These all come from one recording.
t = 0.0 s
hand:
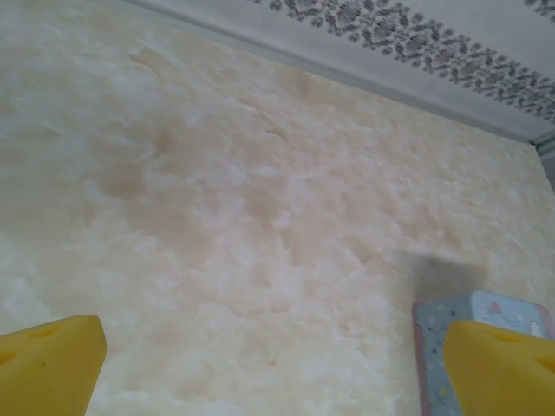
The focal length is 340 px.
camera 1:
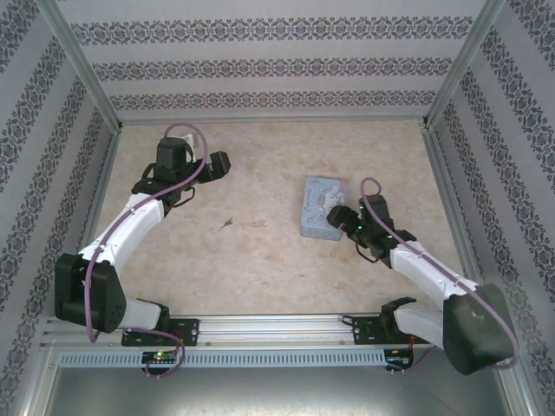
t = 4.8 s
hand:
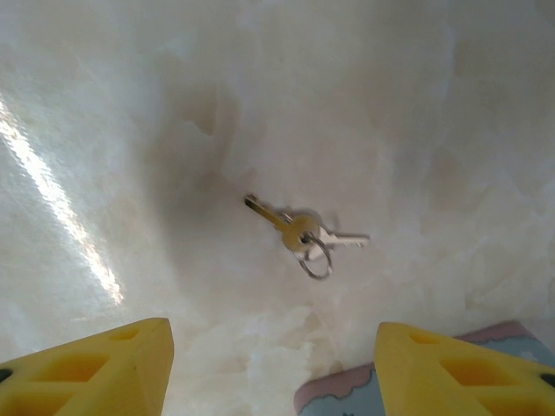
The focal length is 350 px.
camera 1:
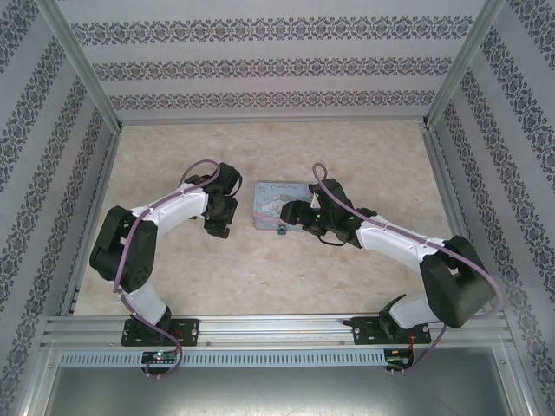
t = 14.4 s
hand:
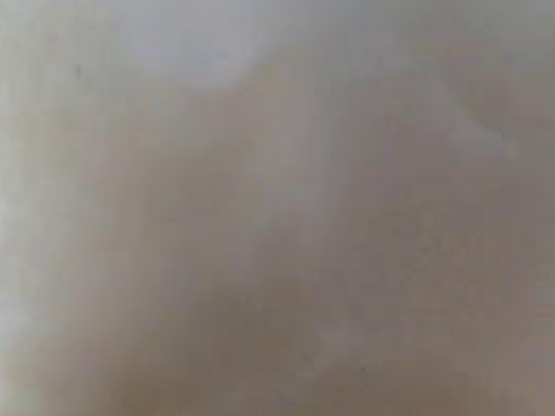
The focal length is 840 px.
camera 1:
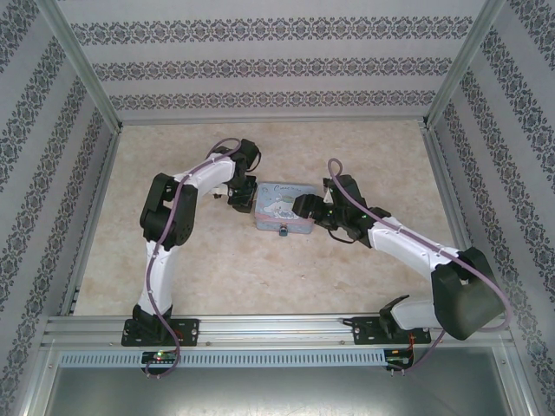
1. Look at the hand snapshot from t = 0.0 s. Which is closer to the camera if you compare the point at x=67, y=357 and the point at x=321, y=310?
the point at x=67, y=357
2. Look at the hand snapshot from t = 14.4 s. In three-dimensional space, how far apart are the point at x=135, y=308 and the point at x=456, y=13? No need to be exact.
3 centimeters
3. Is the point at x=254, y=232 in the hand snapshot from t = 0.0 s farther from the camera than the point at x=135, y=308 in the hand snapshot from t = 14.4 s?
yes
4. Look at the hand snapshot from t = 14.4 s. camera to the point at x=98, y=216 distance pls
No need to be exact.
7 centimeters
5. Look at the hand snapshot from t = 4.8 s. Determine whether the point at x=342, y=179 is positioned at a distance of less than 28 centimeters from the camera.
yes
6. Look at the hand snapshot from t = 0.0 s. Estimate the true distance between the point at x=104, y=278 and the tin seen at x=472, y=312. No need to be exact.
32 centimeters
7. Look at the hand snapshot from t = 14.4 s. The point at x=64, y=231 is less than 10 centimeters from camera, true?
yes
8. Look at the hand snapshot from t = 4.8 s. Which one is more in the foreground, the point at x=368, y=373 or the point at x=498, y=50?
the point at x=498, y=50
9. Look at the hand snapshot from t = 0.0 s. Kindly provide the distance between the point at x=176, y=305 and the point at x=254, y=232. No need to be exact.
10 centimeters
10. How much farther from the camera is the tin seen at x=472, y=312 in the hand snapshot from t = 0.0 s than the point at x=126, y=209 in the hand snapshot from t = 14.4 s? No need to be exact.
25 centimeters
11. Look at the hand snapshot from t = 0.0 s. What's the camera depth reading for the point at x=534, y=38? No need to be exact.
49 centimeters
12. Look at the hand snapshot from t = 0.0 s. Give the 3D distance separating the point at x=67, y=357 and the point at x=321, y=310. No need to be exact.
28 centimeters
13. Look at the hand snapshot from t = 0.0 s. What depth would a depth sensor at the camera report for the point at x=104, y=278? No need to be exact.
26 centimeters
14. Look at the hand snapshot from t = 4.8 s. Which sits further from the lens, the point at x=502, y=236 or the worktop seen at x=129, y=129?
the point at x=502, y=236
